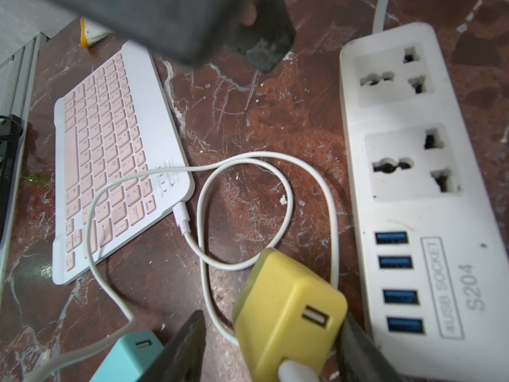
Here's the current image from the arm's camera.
Against the white power strip at (448,325), is the pink keyboard at (106,152) farther from or nearer to the camera? Reply farther or closer. Answer: farther
Which way along the left-right axis of the frame is the hand from the pink keyboard at (106,152)? Answer: right
To be placed on the yellow charger at (289,312), does the pink keyboard at (106,152) have to go down or up in the frame? Answer: down
From the camera's view, to reach the pink keyboard at (106,152), which way must the yellow charger at (289,312) travel horizontally? Answer: left
